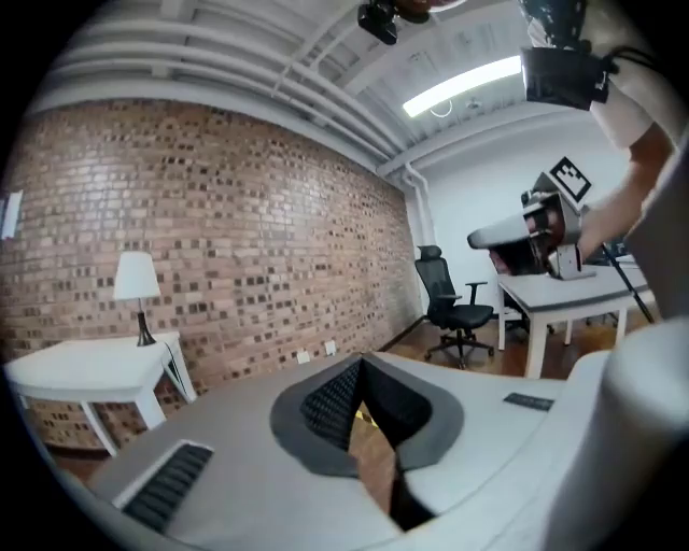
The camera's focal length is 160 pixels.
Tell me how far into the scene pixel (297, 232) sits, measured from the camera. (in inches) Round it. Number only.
46
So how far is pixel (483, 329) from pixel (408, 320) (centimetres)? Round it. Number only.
102
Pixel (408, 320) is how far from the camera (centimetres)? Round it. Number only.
222
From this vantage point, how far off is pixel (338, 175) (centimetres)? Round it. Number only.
156
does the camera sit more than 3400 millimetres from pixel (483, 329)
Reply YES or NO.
NO.
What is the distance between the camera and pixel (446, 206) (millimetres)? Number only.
2104
